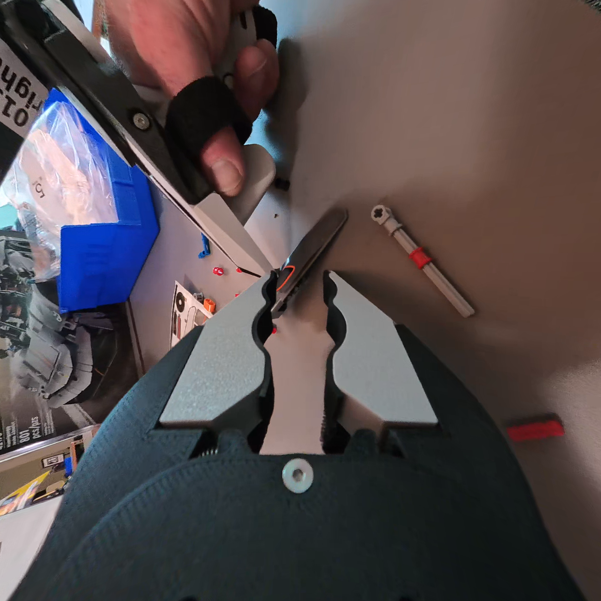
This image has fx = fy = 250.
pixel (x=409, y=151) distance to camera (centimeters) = 12
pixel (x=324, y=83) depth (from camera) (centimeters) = 15
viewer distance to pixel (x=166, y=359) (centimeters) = 8
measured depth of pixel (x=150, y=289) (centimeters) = 41
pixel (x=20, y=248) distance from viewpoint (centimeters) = 46
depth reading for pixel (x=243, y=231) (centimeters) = 14
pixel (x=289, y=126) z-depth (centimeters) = 17
